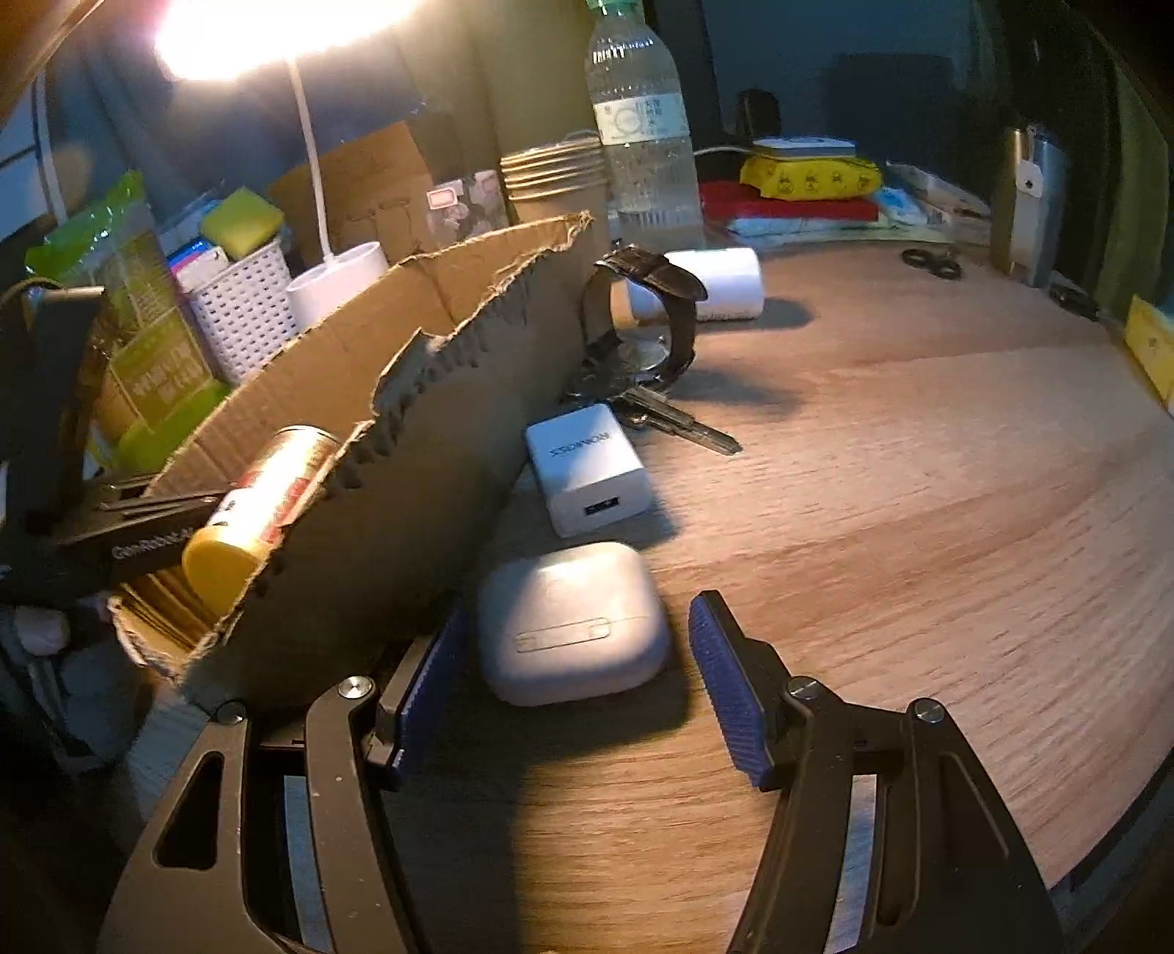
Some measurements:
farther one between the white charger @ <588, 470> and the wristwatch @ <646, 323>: wristwatch
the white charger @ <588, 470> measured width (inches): 1.3
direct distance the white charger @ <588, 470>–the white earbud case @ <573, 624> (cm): 5.8
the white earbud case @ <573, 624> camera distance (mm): 107
